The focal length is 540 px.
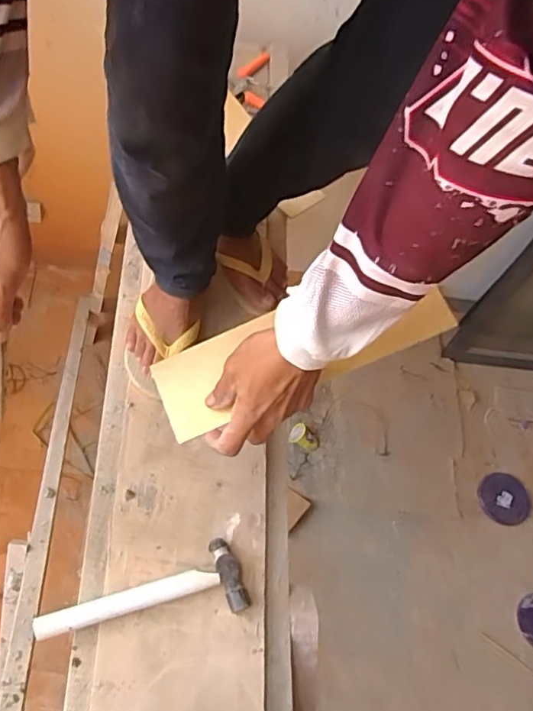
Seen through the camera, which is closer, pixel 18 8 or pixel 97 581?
pixel 18 8

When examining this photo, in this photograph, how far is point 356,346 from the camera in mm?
448

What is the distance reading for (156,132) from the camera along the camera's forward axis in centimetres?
48.2

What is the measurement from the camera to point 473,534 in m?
1.909

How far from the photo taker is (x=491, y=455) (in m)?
2.033

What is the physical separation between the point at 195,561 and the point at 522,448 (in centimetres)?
173.0

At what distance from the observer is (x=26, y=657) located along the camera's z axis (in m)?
0.827

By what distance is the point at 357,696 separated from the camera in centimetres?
157.6

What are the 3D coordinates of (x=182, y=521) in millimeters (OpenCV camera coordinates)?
(-114, 223, 696)

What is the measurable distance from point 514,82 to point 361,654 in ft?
5.639

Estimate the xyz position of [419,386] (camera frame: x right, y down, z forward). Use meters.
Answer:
(0.553, 0.128, 2.105)

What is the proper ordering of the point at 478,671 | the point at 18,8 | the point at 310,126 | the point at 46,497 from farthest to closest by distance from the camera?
the point at 478,671 → the point at 46,497 → the point at 310,126 → the point at 18,8

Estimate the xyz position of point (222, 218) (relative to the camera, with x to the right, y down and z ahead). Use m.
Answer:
(-0.061, -0.173, 0.712)

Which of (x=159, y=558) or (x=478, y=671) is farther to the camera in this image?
(x=478, y=671)

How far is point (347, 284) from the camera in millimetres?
403

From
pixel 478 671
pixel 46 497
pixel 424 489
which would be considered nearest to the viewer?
pixel 46 497

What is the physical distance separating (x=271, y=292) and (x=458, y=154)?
55.9 cm

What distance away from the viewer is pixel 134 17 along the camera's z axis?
406mm

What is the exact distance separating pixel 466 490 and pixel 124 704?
5.321ft

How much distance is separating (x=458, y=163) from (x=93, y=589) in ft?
1.963

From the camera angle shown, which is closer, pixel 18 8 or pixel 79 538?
pixel 18 8

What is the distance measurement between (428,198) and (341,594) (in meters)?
1.603

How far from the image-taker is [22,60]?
0.384m
